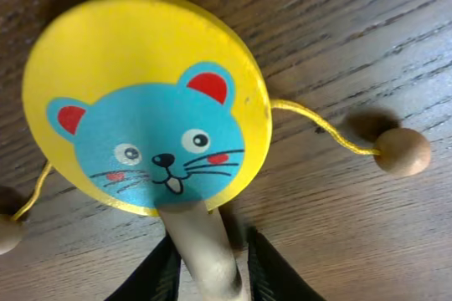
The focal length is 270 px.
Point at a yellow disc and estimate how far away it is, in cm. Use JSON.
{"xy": [146, 100], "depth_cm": 5.3}
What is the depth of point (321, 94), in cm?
6.3
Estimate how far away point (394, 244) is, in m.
0.102
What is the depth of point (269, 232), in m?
0.095
